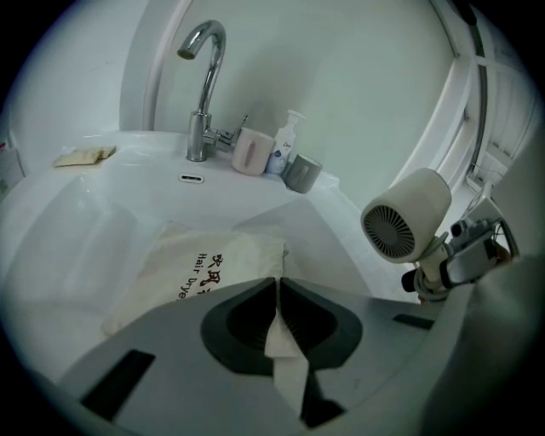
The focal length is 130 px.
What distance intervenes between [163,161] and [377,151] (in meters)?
0.999

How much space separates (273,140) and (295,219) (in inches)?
8.59

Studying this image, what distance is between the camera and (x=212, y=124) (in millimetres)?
354

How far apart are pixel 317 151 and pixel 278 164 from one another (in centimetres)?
29.4

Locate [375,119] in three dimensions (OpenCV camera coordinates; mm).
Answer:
(518, -503, 468)

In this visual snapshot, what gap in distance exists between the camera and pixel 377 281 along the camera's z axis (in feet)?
0.645

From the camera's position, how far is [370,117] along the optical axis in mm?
456

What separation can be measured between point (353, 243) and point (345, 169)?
518mm

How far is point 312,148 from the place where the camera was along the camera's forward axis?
0.498 metres

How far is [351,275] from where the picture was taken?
215 mm

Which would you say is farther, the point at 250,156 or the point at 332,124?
the point at 332,124

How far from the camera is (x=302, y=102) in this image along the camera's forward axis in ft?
1.236

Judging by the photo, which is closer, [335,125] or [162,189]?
[162,189]

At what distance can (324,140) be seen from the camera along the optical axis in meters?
0.492

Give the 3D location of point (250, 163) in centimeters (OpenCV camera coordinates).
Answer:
(-5.4, -11.6, 26.9)

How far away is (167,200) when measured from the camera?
0.794 ft

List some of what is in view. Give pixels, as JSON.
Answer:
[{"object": "cloth bag", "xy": [200, 264]}]

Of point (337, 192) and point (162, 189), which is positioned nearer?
point (162, 189)
